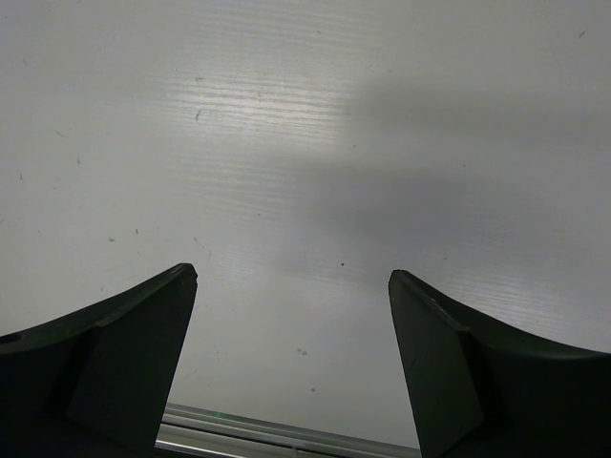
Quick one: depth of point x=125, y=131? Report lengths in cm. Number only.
28.9
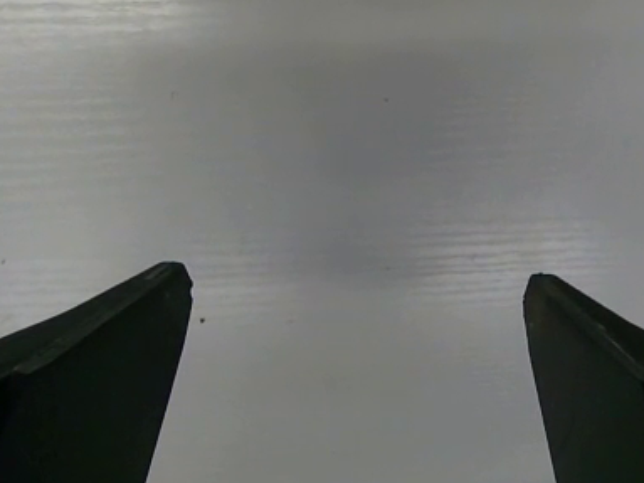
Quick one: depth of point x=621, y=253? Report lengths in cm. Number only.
29.3
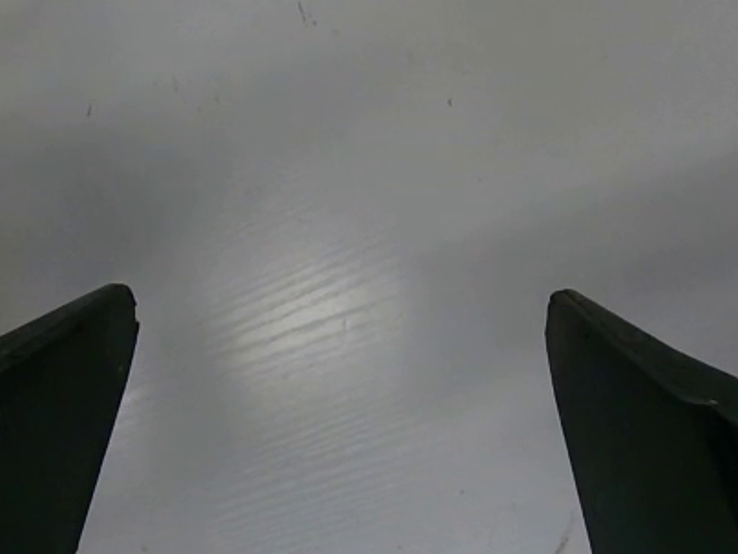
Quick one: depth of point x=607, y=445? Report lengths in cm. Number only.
11.4
